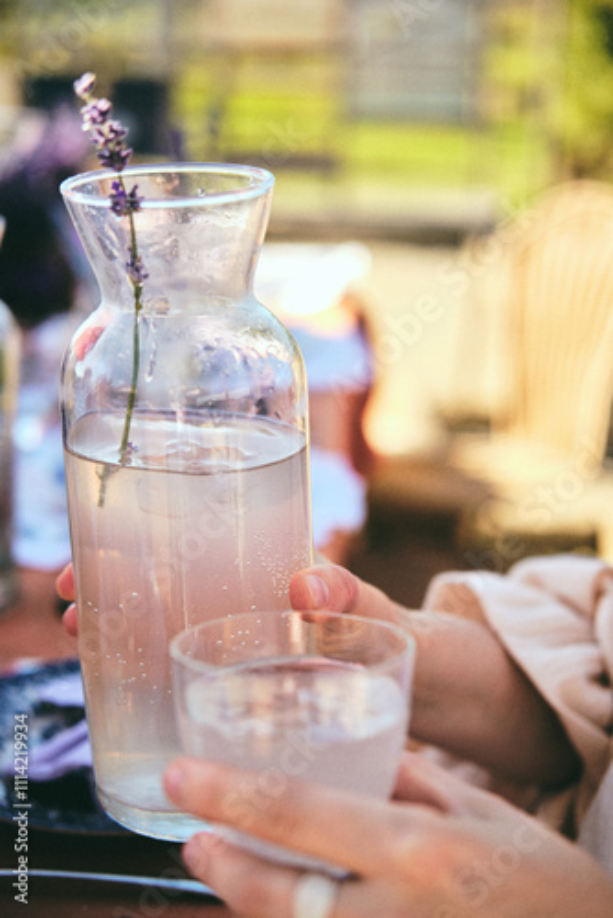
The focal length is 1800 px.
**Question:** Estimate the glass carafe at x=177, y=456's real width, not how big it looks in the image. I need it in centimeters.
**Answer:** 9.2cm

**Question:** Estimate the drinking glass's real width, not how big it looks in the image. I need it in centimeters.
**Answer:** 8.2cm

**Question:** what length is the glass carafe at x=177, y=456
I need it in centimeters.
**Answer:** 25.7cm

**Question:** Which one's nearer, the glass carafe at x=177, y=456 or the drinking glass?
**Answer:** the drinking glass

